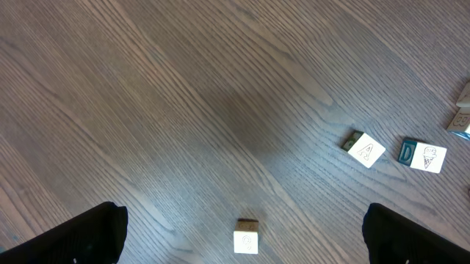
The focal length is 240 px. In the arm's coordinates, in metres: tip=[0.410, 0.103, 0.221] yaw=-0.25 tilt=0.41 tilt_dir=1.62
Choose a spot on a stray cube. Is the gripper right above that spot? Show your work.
Stray cube: pixel (245, 233)
Spot straight below the gripper: (256, 147)
Gap right in the picture ≈ -0.012 m
Gap up in the picture ≈ -0.107 m
Picture right, in the arm's axes = (cos(yaw), sin(yaw)) = (cos(-0.25), sin(-0.25)) = (0.969, -0.247)
Picture up, in the arm's axes = (-sin(yaw), cos(yaw)) = (0.247, 0.969)
Move = gap right × picture right + gap up × picture up = -0.012 × (0.969, -0.247) + (-0.107) × (0.247, 0.969) = (-0.038, -0.101) m
Goal = tip + move = (0.410, 0.103) + (-0.038, -0.101) = (0.372, 0.002) m
Distance to move = √((-0.038)² + (-0.101)²) = 0.108 m
Lined up (within 0.02 m)? 0.108 ≥ 0.02, so no
